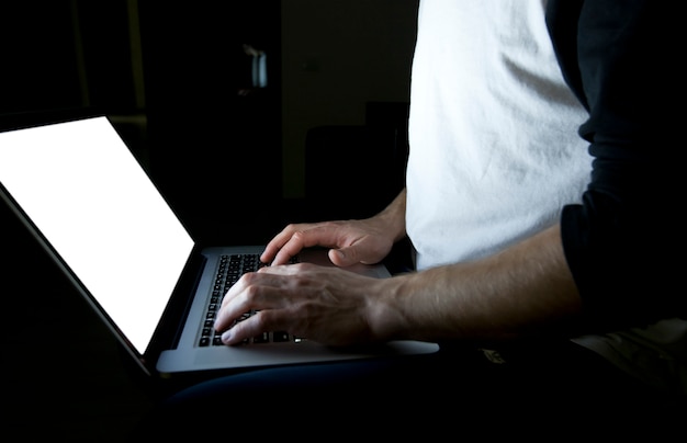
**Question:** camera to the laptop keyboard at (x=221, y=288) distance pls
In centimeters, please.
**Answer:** Looks like 83.7 centimeters.

